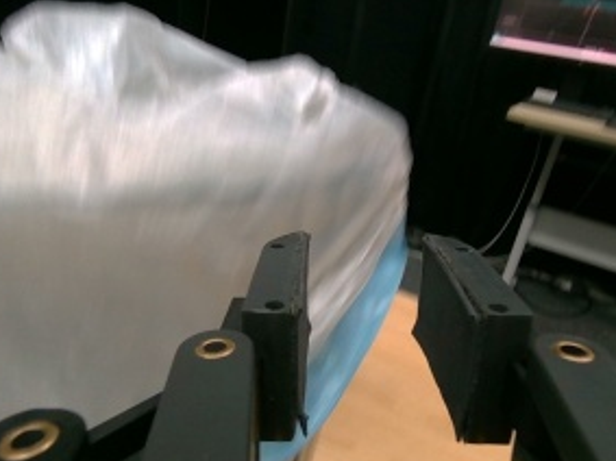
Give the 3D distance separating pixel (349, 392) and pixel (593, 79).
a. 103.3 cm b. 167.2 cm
b
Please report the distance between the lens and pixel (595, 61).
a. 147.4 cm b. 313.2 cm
a
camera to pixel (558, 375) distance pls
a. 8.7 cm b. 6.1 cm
b
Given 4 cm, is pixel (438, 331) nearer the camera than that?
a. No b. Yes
a
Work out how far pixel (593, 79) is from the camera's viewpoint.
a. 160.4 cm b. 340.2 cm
a
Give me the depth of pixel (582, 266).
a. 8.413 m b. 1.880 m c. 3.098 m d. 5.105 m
b
